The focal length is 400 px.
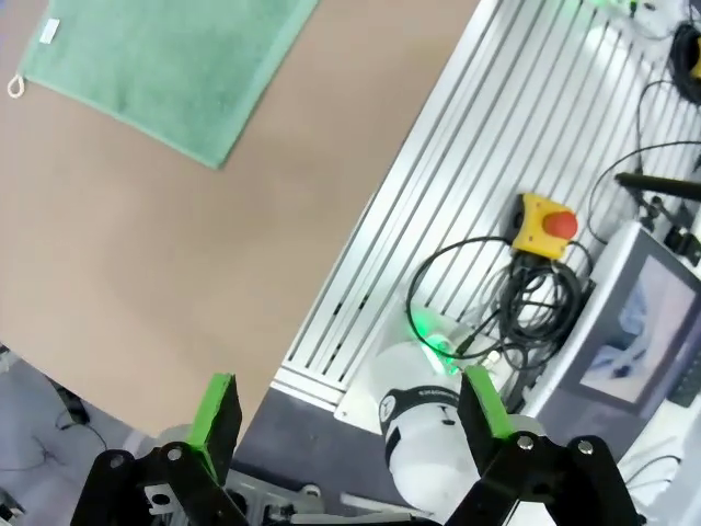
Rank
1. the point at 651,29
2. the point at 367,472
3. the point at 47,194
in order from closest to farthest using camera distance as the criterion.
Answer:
the point at 47,194
the point at 651,29
the point at 367,472

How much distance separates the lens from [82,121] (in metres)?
0.37

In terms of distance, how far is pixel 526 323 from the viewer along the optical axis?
24.07 inches

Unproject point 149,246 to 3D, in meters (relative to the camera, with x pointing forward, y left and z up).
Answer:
(0.415, 0.228, 0.027)

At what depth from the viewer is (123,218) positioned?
0.40m

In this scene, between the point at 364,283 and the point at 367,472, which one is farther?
the point at 367,472

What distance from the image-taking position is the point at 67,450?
5.220 ft

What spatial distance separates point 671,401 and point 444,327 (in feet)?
1.97

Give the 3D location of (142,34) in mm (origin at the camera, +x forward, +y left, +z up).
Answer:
(344, 229, 262)

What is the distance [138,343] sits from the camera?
1.477 feet

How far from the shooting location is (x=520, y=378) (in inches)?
24.68

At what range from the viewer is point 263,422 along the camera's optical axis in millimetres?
1542

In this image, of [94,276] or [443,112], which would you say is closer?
[94,276]

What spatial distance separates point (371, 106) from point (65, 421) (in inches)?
81.24

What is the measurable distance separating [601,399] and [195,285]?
27.68 inches

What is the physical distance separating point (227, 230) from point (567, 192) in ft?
1.65

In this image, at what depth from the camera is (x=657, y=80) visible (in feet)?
1.64

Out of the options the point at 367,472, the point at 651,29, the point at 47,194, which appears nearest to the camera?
the point at 47,194

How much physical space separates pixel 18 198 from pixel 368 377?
1.922ft

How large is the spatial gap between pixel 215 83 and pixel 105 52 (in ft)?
0.50

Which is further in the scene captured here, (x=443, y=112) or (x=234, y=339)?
(x=443, y=112)

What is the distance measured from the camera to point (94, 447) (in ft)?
5.17

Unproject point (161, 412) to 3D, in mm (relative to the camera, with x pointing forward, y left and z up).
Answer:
(481, 257, -196)
